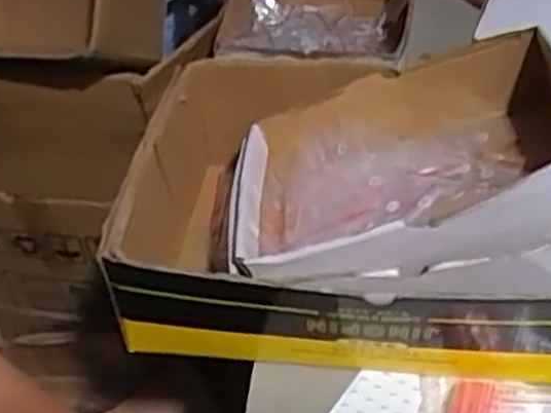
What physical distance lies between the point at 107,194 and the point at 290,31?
272mm

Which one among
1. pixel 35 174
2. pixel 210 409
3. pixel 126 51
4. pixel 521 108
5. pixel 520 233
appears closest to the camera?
pixel 520 233

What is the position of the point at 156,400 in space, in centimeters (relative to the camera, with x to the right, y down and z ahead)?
(-14.3, 23.8, 102.7)

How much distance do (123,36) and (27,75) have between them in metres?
0.12

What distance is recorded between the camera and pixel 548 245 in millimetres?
498

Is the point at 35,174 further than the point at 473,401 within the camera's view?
Yes

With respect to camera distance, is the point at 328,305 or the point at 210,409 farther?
the point at 210,409

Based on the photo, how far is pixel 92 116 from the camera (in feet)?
2.71

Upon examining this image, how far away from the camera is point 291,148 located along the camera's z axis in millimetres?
669

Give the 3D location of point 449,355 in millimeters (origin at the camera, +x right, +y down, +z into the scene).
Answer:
(116, 100, 531)

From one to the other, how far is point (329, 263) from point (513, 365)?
0.15m

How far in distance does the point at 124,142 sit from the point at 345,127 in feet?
0.97

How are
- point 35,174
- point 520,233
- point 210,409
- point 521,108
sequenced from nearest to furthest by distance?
point 520,233, point 521,108, point 35,174, point 210,409

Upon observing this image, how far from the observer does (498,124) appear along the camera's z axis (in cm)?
61.9

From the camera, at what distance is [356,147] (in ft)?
2.06

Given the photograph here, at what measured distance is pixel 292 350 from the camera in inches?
22.06

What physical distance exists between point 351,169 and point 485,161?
102mm

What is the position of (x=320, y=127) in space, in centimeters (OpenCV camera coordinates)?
(3.6, -6.2, 64.7)

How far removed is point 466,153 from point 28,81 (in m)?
0.44

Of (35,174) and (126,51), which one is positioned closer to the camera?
(126,51)

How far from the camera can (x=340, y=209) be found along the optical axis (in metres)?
0.59

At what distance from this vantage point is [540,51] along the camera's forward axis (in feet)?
1.89

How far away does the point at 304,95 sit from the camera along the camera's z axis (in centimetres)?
65.3
